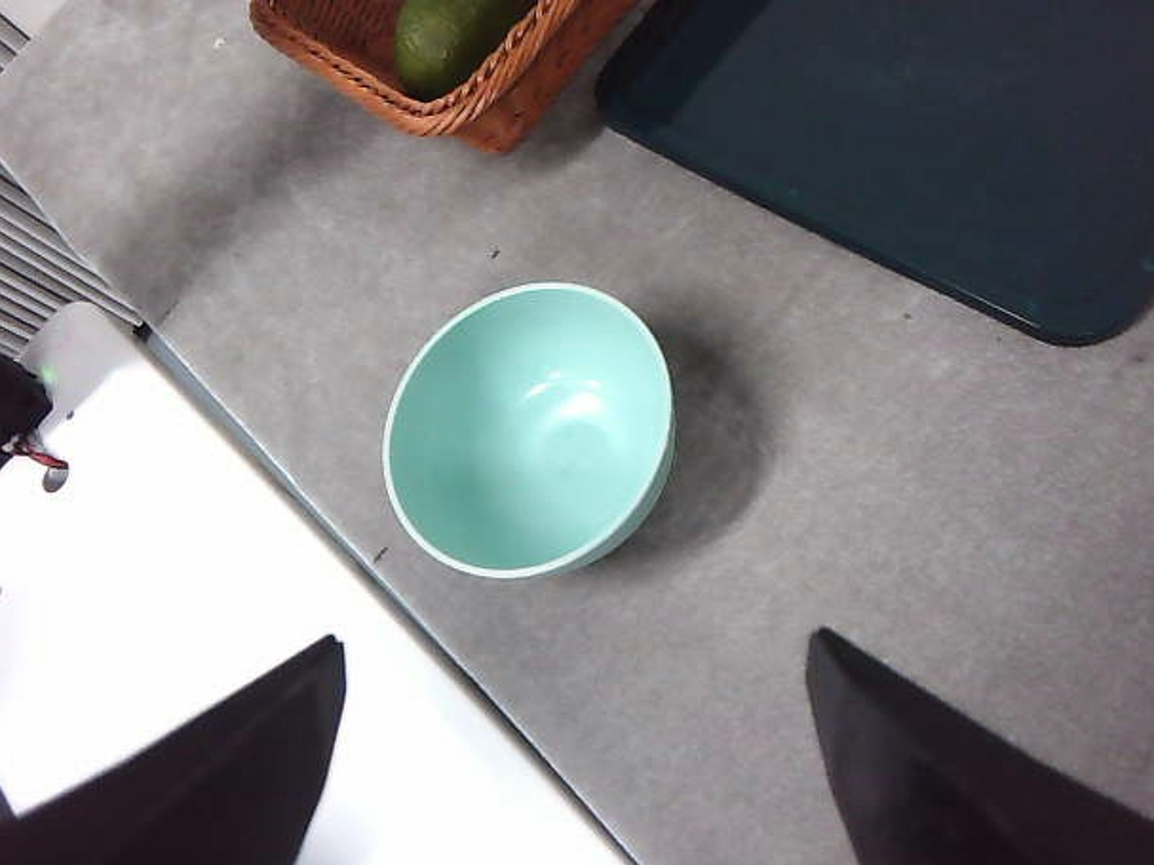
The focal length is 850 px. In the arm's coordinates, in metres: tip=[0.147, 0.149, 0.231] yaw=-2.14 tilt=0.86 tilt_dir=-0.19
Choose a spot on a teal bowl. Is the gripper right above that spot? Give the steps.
Teal bowl: at (529, 436)
Where the gripper would land: (808, 765)
Offset right in the picture ≈ -0.106 m
Offset up in the picture ≈ 0.139 m
Picture right, in the arm's axes = (cos(yaw), sin(yaw)) = (cos(-2.14), sin(-2.14)) = (-0.539, -0.842)
Picture up, in the arm's axes = (-sin(yaw), cos(yaw)) = (0.842, -0.539)
Move = offset right * picture right + offset up * picture up = -0.106 * (-0.539, -0.842) + 0.139 * (0.842, -0.539) = (0.174, 0.014) m
New position = tip + move = (0.147, 0.149) + (0.174, 0.014) = (0.321, 0.163) m
Distance to move = sqrt(0.174^2 + 0.014^2) = 0.175 m
Lined up (within 0.02 m)? 0.175 >= 0.02, so no
